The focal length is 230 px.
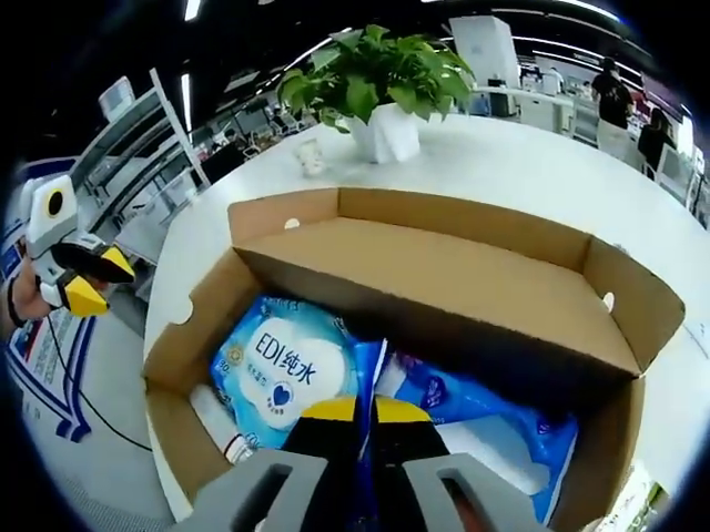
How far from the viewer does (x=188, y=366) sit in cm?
16.0

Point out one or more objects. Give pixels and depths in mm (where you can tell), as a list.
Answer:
- potted green plant (372,83): 264 mm
- open cardboard shoe box (444,282)

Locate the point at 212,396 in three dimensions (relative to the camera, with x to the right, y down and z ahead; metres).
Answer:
(-0.139, 0.101, 0.164)

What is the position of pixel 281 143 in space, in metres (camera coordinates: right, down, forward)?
(-0.515, -0.882, 1.196)

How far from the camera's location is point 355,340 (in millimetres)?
144

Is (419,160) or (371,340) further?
(419,160)

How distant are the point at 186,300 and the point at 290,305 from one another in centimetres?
28.8

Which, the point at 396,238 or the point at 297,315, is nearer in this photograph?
the point at 297,315

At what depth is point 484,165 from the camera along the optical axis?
352mm

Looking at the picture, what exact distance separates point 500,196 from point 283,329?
32.2 cm

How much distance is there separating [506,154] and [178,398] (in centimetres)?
64.7

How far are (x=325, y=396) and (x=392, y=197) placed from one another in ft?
0.676

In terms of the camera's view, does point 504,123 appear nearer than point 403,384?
No

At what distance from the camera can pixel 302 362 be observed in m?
0.151

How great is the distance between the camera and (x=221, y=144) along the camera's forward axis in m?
3.971

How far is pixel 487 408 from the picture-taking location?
0.280ft

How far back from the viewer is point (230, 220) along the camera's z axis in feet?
0.578

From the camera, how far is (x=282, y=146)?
1.055 metres
